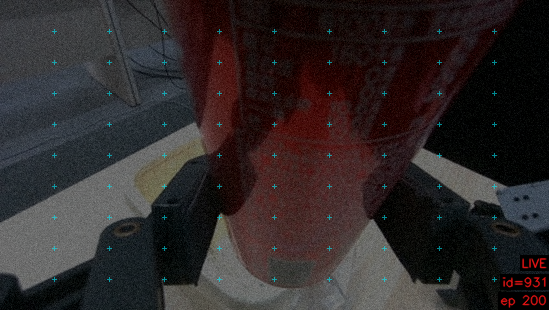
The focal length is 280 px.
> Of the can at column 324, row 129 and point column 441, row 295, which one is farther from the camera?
point column 441, row 295
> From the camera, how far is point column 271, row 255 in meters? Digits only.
0.085
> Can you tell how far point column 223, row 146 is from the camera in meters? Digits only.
0.061
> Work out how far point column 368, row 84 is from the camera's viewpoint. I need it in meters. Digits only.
0.042
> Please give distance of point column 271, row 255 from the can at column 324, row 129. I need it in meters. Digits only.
0.051
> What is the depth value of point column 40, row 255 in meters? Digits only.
0.319
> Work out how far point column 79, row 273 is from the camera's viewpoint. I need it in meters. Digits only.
0.062
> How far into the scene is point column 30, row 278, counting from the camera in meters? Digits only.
0.299
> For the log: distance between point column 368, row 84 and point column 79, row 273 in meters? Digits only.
0.071
